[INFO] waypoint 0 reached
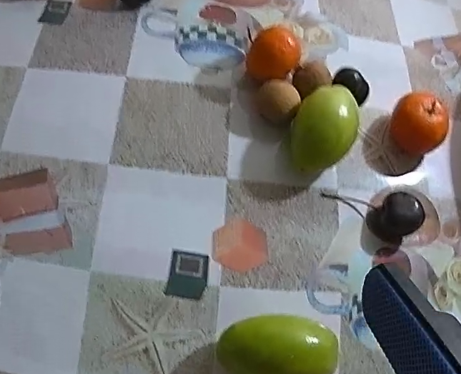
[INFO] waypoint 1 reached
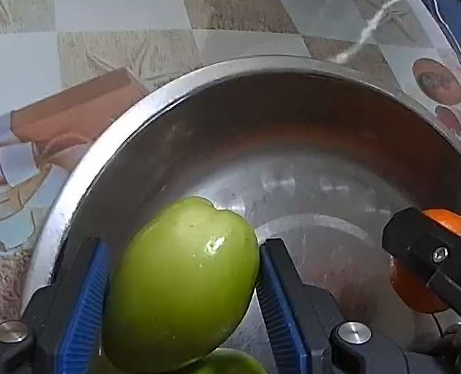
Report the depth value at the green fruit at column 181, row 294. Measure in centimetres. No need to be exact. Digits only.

10

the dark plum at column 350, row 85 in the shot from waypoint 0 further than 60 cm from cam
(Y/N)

N

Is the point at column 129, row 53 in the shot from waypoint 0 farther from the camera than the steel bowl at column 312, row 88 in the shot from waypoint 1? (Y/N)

Y

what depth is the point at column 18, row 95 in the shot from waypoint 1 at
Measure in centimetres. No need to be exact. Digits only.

16

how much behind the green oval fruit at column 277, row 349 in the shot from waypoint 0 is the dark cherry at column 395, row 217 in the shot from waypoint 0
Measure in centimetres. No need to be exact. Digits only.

5

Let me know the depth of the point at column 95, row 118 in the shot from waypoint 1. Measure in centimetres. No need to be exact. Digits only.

17

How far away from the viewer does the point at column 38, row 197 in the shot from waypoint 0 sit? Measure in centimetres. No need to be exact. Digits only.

22

